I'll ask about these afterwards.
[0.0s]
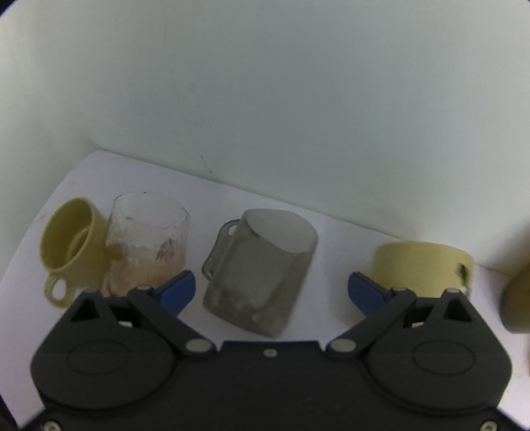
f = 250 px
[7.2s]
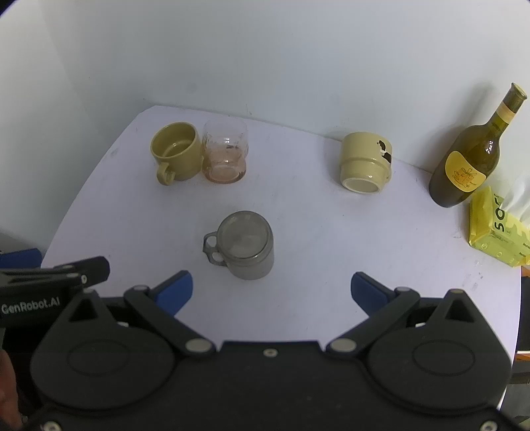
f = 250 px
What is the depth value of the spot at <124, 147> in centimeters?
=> about 45.6 cm
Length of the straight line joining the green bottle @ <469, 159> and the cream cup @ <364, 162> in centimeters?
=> about 19.0 cm
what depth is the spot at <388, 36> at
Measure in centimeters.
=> about 24.9 cm
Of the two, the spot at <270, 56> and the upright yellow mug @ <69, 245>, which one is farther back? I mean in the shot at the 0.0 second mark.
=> the upright yellow mug @ <69, 245>
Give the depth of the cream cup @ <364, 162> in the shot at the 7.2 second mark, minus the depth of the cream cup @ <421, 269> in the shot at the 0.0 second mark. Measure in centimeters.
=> 19.9 cm
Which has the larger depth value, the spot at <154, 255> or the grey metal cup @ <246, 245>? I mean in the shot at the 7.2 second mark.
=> the spot at <154, 255>
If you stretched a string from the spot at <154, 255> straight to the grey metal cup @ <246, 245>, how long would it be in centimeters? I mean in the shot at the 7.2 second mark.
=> about 18.6 cm
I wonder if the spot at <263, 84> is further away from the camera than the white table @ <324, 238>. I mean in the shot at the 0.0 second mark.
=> no
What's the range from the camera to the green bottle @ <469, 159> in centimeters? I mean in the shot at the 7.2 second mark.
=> about 29.4 cm
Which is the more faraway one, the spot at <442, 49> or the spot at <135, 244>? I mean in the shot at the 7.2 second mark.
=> the spot at <135, 244>
